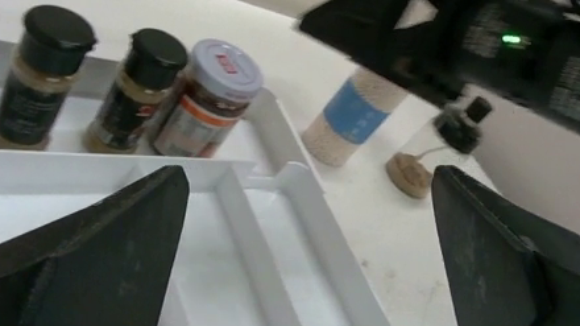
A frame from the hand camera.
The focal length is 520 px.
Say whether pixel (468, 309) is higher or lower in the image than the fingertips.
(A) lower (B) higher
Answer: (A)
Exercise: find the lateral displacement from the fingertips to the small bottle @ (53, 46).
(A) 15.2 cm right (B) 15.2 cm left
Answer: (B)
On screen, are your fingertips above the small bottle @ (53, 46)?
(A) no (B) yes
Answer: (A)
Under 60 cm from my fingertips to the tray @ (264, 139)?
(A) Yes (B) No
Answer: (A)
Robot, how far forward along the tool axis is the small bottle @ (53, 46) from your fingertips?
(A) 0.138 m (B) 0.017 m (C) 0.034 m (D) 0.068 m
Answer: (A)
